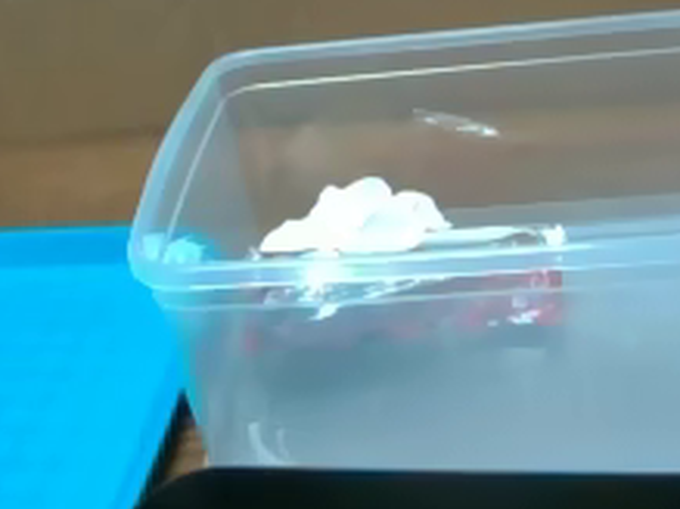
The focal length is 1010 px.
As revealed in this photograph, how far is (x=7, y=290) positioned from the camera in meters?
0.498

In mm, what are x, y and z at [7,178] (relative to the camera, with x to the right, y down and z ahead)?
(-207, -48, 619)

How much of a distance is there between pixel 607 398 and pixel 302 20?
14.21 inches

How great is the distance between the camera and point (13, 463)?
0.388 metres

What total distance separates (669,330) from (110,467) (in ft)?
0.679

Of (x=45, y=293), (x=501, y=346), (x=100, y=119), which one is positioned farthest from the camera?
(x=100, y=119)

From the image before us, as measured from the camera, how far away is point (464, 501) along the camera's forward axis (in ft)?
0.998

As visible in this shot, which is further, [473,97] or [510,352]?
[473,97]

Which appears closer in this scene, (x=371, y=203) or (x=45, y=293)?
(x=371, y=203)

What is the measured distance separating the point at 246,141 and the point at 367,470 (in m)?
0.192

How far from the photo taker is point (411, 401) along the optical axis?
1.051 ft

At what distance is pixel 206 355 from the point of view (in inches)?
12.42

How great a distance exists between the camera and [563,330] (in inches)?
11.80

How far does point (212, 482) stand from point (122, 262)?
21.6cm

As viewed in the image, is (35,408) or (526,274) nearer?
(526,274)

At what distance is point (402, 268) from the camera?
0.290m

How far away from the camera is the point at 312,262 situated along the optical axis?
0.293 meters

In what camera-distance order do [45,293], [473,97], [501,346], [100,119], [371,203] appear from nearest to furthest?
[501,346] < [371,203] < [473,97] < [45,293] < [100,119]

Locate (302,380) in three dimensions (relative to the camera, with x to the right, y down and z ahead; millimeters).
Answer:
(-12, 38, 318)

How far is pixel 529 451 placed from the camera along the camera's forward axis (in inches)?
13.01

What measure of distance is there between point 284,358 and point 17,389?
16.8cm

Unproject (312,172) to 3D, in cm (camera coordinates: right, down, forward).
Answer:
(-1.3, -3.9, 47.4)

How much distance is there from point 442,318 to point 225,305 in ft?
0.211
